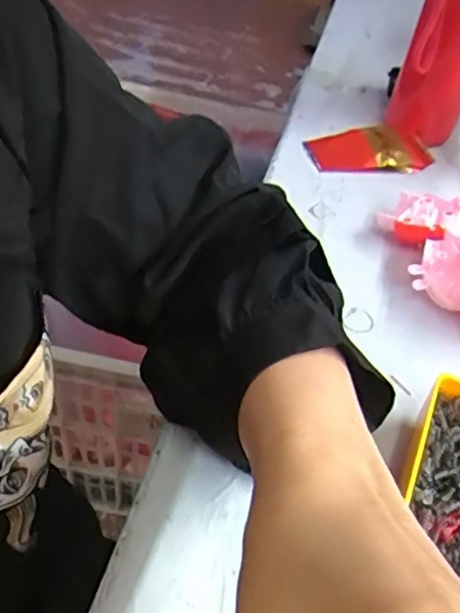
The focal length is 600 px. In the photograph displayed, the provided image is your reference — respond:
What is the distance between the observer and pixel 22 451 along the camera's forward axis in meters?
0.292

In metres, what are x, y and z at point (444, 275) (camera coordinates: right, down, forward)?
(0.163, -0.023, 0.452)

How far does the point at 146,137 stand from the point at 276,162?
298 mm

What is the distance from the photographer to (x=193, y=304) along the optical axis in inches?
11.11

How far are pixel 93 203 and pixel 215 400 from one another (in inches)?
4.25

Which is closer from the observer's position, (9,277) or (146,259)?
(9,277)

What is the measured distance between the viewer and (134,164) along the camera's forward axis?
0.292 meters

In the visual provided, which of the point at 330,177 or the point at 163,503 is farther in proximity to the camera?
the point at 330,177

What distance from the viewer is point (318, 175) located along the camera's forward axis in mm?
566

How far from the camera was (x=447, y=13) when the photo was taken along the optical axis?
1.837 ft

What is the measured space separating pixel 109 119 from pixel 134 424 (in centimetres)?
67.6

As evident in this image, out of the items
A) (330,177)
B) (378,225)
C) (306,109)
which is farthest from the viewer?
(306,109)

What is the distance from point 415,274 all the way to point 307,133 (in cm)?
25.2

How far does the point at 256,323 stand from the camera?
0.254 meters

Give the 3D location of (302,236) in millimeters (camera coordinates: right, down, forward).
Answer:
(34, -32, 280)

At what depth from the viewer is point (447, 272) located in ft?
1.477

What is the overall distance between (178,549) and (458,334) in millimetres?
259

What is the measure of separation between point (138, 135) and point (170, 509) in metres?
0.181

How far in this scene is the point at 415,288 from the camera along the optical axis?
43.9 cm

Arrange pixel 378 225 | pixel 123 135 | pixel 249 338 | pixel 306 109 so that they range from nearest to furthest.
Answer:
pixel 249 338 → pixel 123 135 → pixel 378 225 → pixel 306 109

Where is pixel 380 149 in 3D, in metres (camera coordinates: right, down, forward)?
(0.144, -0.149, 0.585)

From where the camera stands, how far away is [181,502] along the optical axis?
0.293 m

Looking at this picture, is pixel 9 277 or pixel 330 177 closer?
pixel 9 277
